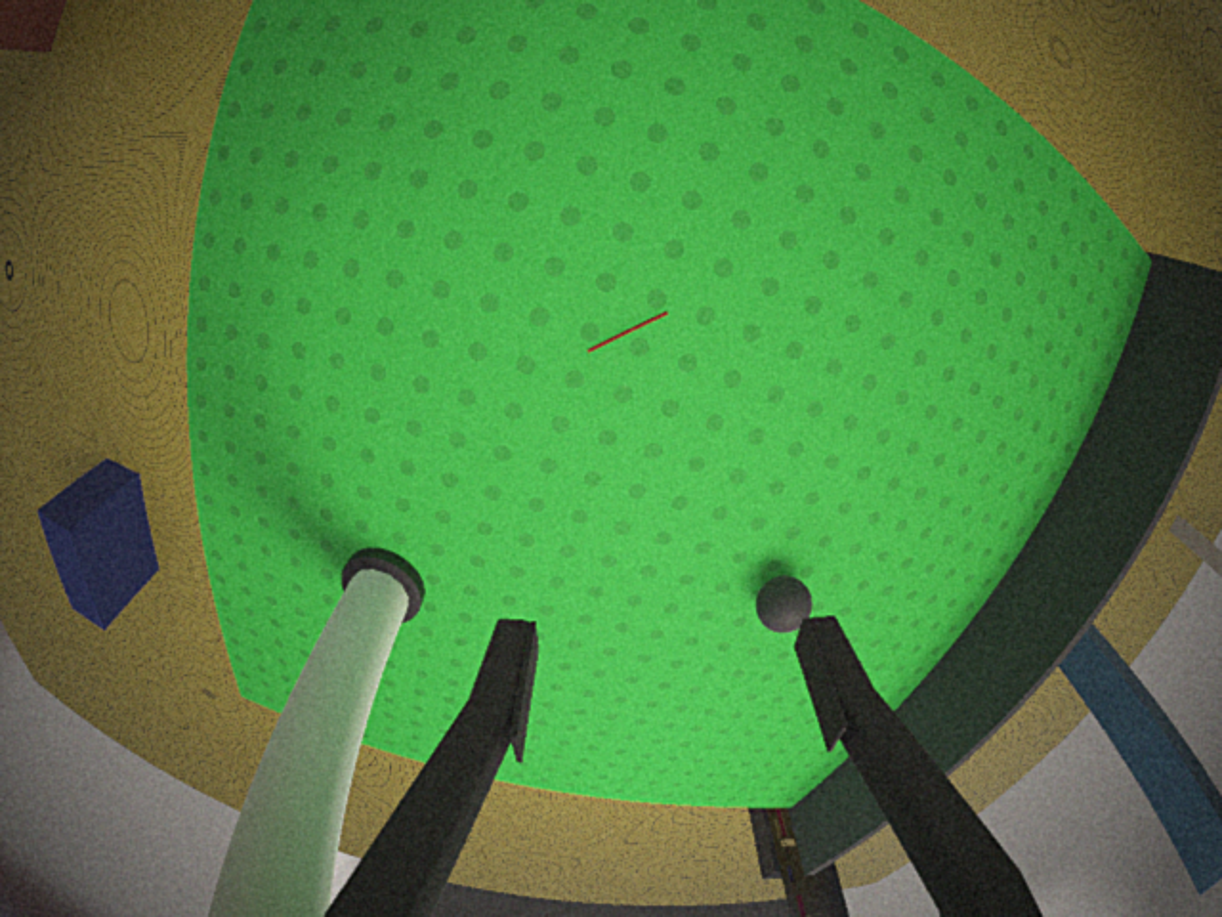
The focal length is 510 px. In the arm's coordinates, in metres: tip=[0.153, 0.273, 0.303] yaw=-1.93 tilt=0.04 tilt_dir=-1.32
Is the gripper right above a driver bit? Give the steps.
Driver bit: at (627, 331)
Going straight down, the gripper lands at: (622, 343)
Error right in the image ≈ 0.002 m
Error up in the image ≈ 0.011 m
Image right, in the arm's axes = (cos(yaw), sin(yaw)) = (cos(-1.93), sin(-1.93)) = (-0.352, -0.936)
Image up, in the arm's axes = (-sin(yaw), cos(yaw)) = (0.936, -0.352)
Move = error right × image right + error up × image up = 0.002 × (-0.352, -0.936) + 0.011 × (0.936, -0.352) = (0.010, -0.006) m
Target = tip + move = (0.153, 0.273) + (0.010, -0.006) = (0.163, 0.267) m
Length of the move = √(0.010² + (-0.006)²) = 0.012 m
Lined up (within 0.02 m)? 0.012 < 0.02, so yes
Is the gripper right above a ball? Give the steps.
Ball: at (783, 604)
Going straight down, the gripper lands at: (622, 343)
Error right in the image ≈ 0.152 m
Error up in the image ≈ -0.225 m
Image right, in the arm's axes = (cos(yaw), sin(yaw)) = (cos(-1.93), sin(-1.93)) = (-0.352, -0.936)
Image up, in the arm's axes = (-sin(yaw), cos(yaw)) = (0.936, -0.352)
Move = error right × image right + error up × image up = 0.152 × (-0.352, -0.936) + (-0.225) × (0.936, -0.352) = (-0.264, -0.063) m
Target = tip + move = (0.153, 0.273) + (-0.264, -0.063) = (-0.111, 0.210) m
Length of the move = √((-0.264)² + (-0.063)²) = 0.271 m
Lined up (within 0.02 m)? 0.271 ≥ 0.02, so no
